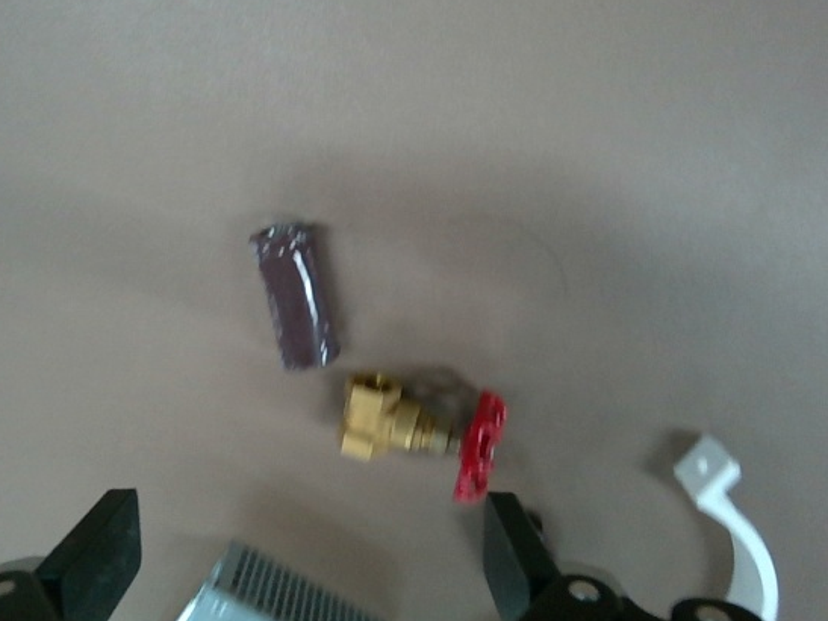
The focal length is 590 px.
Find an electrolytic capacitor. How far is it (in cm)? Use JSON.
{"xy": [295, 296], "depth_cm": 25.5}
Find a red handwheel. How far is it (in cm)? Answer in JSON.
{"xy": [480, 447], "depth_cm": 25.3}
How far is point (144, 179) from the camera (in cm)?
26.4
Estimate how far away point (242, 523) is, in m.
0.315
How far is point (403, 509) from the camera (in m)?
0.308
